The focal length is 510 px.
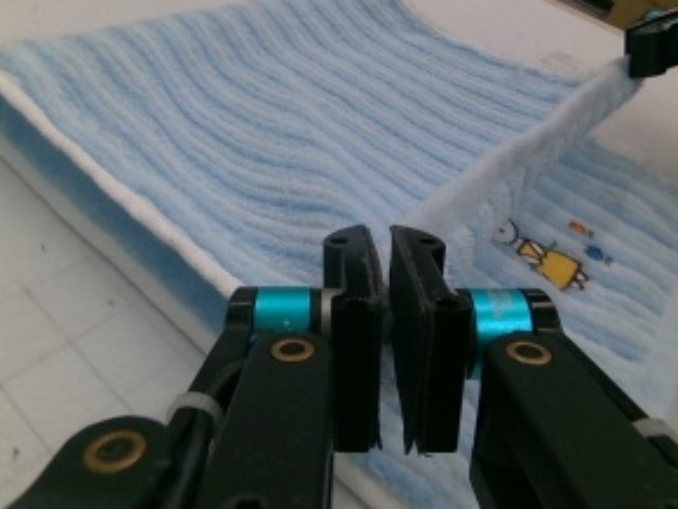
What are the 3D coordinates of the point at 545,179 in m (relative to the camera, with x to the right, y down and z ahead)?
(0.105, -0.038, 0.260)

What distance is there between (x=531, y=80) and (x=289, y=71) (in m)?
0.150

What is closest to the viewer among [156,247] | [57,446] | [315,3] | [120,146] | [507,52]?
[57,446]

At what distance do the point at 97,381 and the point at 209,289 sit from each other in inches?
1.56

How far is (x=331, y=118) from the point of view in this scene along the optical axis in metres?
0.245

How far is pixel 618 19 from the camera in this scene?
269.5 cm

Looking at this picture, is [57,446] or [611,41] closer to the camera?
[57,446]

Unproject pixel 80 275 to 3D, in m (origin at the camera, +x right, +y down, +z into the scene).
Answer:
(-0.081, 0.007, 0.158)

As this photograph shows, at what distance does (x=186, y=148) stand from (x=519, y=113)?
18.4 cm

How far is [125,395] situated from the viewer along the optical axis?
13.6 cm

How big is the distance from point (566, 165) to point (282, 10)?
7.05 inches

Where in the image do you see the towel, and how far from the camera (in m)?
(219,118), 0.223 m

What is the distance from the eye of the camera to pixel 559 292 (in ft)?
0.671

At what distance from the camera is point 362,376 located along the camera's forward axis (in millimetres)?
81

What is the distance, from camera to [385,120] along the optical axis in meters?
0.256

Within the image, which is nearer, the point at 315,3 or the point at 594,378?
the point at 594,378

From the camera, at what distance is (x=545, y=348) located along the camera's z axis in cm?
7.2

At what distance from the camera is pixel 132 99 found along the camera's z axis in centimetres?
21.5
